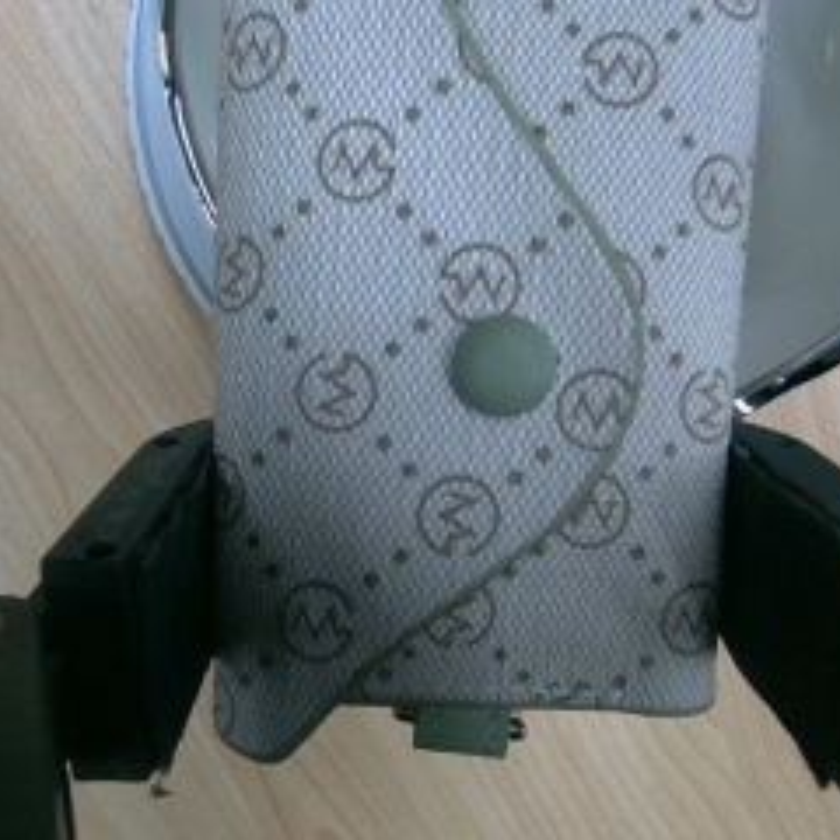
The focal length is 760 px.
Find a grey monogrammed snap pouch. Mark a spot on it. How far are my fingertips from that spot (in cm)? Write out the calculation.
Where the fingertips would meet: at (461, 463), depth ≈ 11.2 cm
Grey monogrammed snap pouch: at (488, 166), depth ≈ 7.7 cm
Forward = object depth - fingertip depth = 7.7 - 11.2 = -3.5 cm
Right of the fingertips ≈ 0.0 cm
Down from the fingertips ≈ -3.2 cm
Distance = √(forward² + right² + down²) = √((-3.5)² + 0.0² + (-3.2)²) = 4.7 cm
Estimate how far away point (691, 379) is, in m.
0.080
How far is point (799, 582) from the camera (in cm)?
7.4
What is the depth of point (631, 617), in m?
0.083
